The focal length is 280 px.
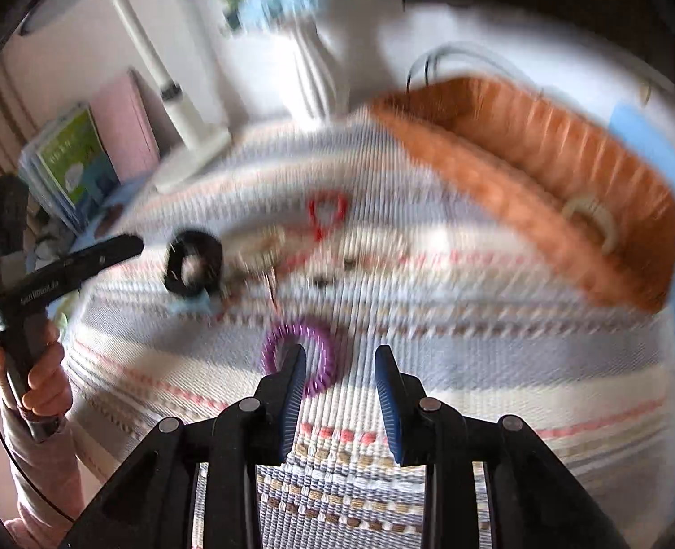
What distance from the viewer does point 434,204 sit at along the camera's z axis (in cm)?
22.4

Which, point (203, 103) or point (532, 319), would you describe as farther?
point (203, 103)

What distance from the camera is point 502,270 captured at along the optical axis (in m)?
0.175

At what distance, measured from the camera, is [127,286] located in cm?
27.3

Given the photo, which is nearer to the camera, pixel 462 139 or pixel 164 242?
pixel 462 139

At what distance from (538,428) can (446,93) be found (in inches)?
13.03

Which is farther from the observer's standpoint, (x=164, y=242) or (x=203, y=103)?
(x=203, y=103)

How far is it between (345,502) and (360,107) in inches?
17.98

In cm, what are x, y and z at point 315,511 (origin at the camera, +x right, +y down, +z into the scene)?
(-1.4, 14.0, 11.8)

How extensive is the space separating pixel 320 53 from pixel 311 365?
1.137 ft

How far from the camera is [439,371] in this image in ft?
0.497

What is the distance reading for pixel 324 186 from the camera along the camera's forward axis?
272mm

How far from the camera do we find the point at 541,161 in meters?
0.212

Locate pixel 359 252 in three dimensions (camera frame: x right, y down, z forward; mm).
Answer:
(18, -18, 215)

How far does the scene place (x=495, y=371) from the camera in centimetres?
14.1

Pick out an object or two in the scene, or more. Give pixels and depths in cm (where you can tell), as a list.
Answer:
- purple coil band (328,356)
- orange woven basket (523,163): 21.5 cm

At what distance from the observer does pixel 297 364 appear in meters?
0.101

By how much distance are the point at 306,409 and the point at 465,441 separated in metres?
0.117
